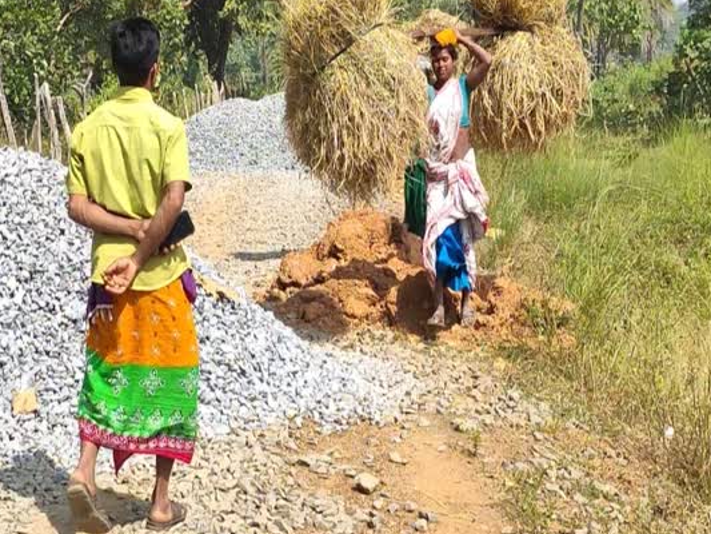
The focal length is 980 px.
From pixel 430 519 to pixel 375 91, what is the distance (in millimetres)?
2270

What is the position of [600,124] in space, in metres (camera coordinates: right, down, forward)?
(3.06, -1.77, 12.00)

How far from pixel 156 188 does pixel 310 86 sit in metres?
2.17

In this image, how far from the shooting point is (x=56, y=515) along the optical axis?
125 inches

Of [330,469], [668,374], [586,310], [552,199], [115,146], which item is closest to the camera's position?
[115,146]

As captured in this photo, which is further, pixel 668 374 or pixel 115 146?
pixel 668 374

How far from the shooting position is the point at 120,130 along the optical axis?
9.26 feet

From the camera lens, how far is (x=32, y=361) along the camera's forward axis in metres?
4.01

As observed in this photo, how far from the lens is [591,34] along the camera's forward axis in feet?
44.5

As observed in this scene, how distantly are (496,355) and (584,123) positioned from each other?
7.58m

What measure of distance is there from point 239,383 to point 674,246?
12.0 feet

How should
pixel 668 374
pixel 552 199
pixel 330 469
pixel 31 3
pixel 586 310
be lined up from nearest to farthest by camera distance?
pixel 330 469 < pixel 668 374 < pixel 586 310 < pixel 552 199 < pixel 31 3

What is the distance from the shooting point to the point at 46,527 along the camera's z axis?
312 centimetres

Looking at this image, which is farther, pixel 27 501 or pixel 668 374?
pixel 668 374

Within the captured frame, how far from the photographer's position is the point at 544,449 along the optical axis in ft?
12.8

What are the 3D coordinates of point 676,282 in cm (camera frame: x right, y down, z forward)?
(197, 9, 592)

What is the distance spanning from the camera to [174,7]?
16806 millimetres

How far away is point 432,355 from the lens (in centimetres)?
491

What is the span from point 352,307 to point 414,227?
22.2 inches

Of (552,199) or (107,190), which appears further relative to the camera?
(552,199)

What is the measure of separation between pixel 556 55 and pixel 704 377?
204cm

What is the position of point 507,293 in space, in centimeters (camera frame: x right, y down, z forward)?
(84, 14, 536)

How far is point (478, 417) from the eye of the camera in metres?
4.16
